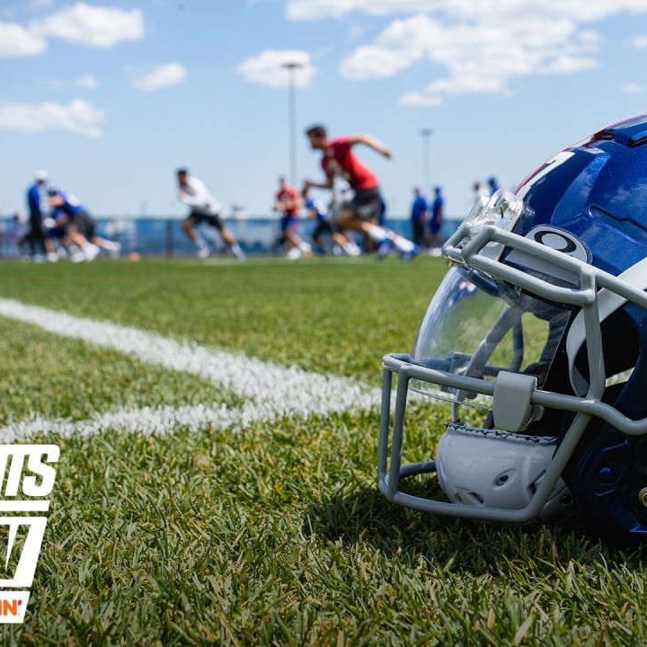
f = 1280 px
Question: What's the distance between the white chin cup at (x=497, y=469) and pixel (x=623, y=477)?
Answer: 0.069 meters

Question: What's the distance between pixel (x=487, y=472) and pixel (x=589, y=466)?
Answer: 0.059 meters

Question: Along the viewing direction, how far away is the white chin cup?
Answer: 0.706 meters

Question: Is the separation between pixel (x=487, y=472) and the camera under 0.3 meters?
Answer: no

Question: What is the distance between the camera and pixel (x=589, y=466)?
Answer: 0.685 meters

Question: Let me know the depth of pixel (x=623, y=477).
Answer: 0.684 meters

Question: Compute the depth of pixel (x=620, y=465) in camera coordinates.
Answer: 0.684 meters

